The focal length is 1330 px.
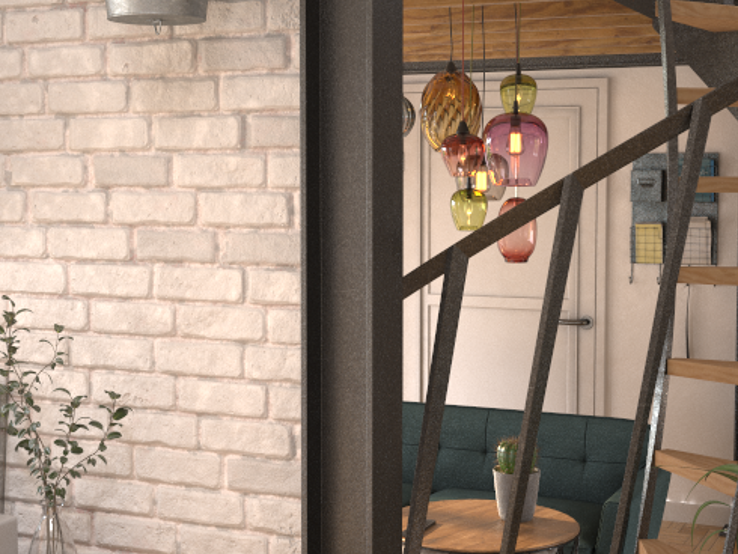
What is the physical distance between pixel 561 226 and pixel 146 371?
0.84 m

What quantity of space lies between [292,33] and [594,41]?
152 inches

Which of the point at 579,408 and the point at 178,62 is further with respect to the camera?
the point at 579,408

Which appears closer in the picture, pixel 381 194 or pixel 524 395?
pixel 381 194

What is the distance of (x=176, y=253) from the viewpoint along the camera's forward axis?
254 centimetres

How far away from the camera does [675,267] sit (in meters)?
2.37

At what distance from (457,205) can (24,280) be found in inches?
84.9

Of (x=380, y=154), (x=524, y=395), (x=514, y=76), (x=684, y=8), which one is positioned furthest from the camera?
(x=524, y=395)

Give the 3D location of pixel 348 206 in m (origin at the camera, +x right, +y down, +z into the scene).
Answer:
(-0.04, -0.12, 2.34)

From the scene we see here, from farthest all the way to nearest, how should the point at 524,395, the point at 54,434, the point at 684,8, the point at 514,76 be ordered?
the point at 524,395 > the point at 514,76 > the point at 684,8 > the point at 54,434

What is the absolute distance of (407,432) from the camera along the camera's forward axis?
5945 mm

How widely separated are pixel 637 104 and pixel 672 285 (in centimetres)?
468

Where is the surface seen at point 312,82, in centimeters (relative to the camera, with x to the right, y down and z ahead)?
(-10, -34, 231)

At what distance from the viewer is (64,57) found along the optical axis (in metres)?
2.61

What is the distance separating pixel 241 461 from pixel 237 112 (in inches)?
25.7

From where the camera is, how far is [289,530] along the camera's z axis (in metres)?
2.48

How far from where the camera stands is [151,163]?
2545 mm

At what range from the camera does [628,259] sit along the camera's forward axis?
696 cm

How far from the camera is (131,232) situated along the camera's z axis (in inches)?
101

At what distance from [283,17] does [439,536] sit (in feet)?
7.99

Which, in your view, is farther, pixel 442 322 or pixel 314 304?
pixel 442 322

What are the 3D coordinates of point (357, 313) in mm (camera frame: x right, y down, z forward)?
(-20, 65, 2343)

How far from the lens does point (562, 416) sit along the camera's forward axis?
18.7 feet
